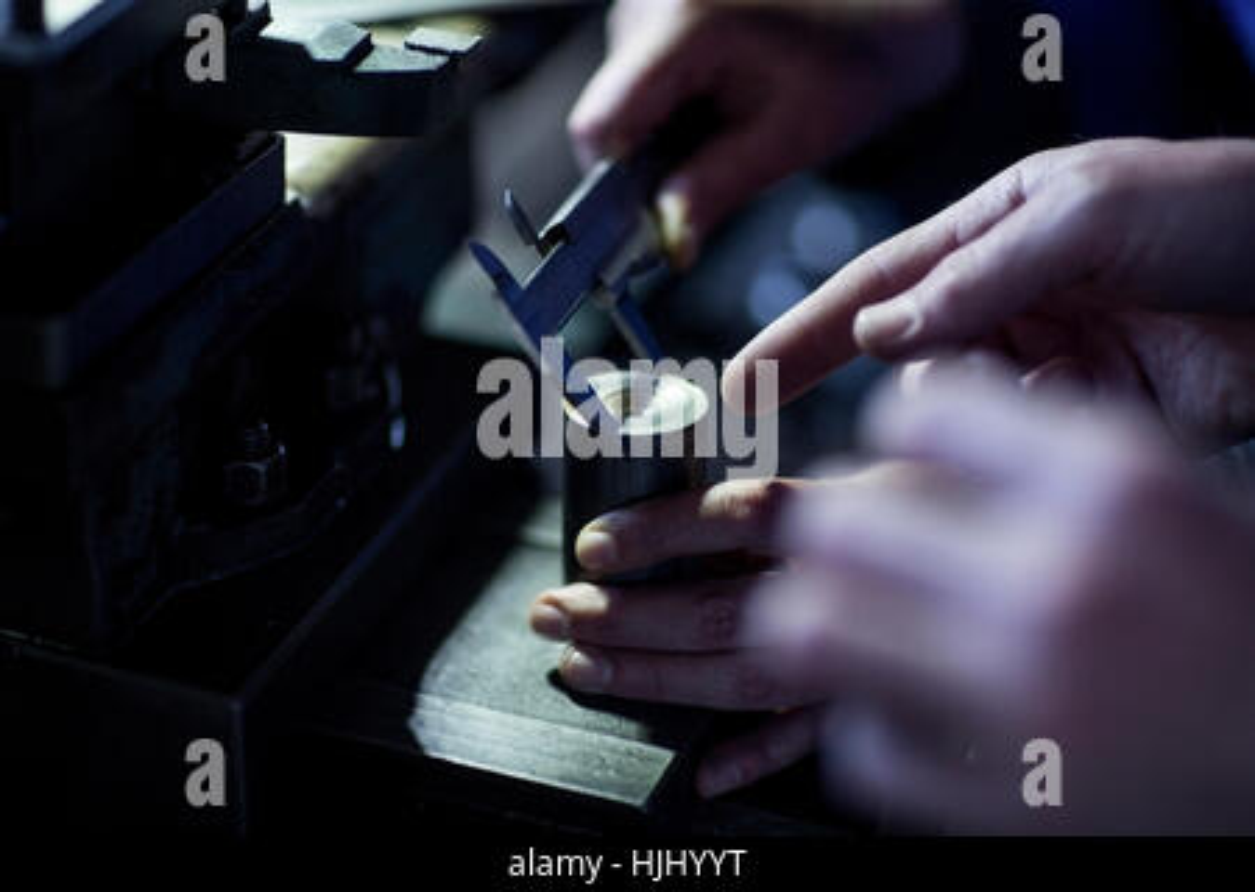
<question>Depth reading at pixel (x=614, y=528)? Tell me briefly.</question>
<answer>Looking through the camera, pixel (x=614, y=528) is about 64.0 cm away.</answer>
<question>Depth reading at the cylindrical metal part at (x=634, y=458)? Answer in a sentence.</question>
<answer>Looking through the camera, the cylindrical metal part at (x=634, y=458) is about 63.8 cm away.</answer>
<question>Depth reading at pixel (x=327, y=101)? Tell me briefly.</question>
<answer>Looking through the camera, pixel (x=327, y=101) is about 60.2 cm away.</answer>
<question>Depth reading at pixel (x=1097, y=600)? Tell me briefly.</question>
<answer>Looking through the camera, pixel (x=1097, y=600) is about 49.8 cm away.</answer>
<question>Depth reading at pixel (x=294, y=687)? Tell me briefly.</question>
<answer>Looking through the camera, pixel (x=294, y=687) is about 62.4 cm away.</answer>
<question>distance between pixel (x=1097, y=600) and the cylindrical metal part at (x=634, y=458)? Answer in a sentence.</question>
<answer>The vector from pixel (x=1097, y=600) to the cylindrical metal part at (x=634, y=458) has a length of 17.2 cm.</answer>
